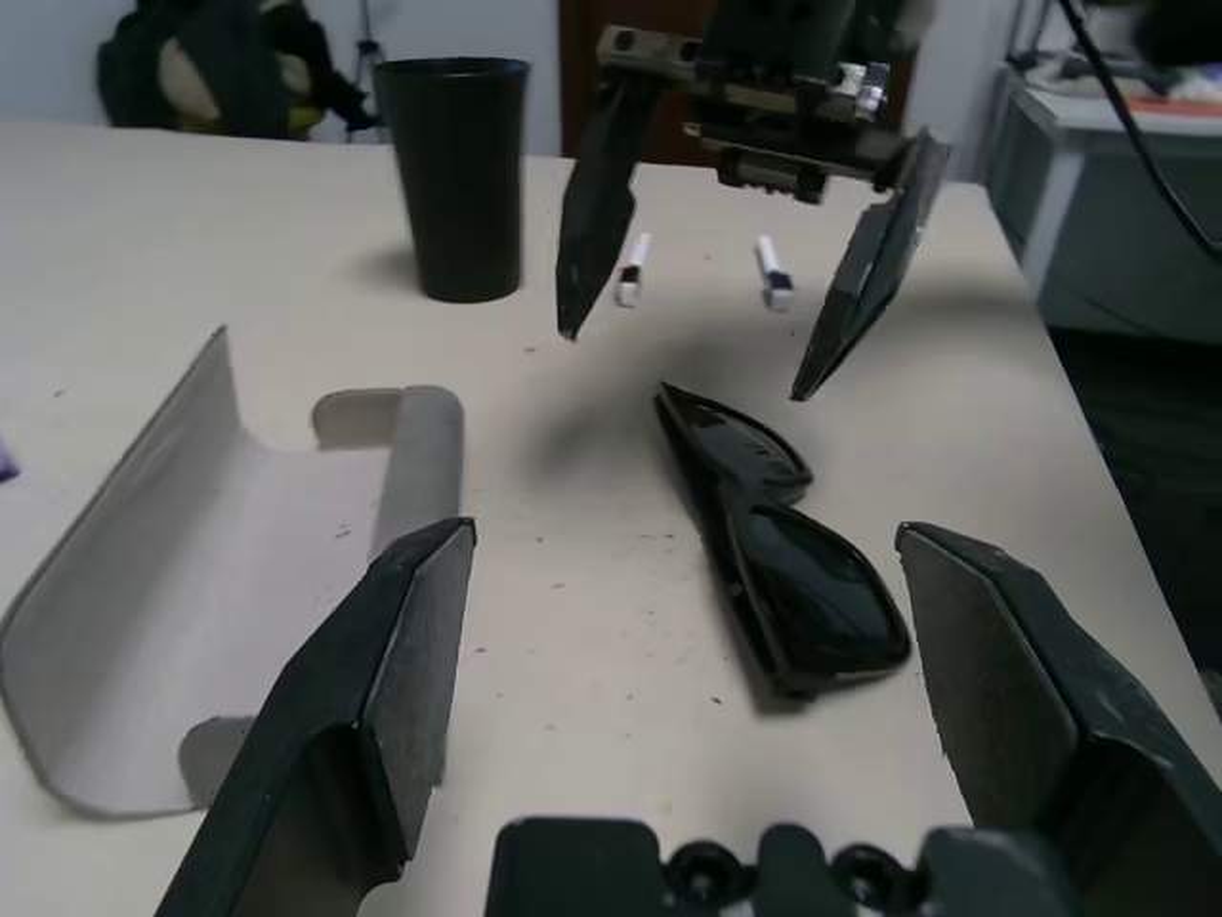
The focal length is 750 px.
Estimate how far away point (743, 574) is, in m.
0.20
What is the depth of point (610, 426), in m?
0.30
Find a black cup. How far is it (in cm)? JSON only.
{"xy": [451, 109], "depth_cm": 35.0}
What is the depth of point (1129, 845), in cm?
6.8
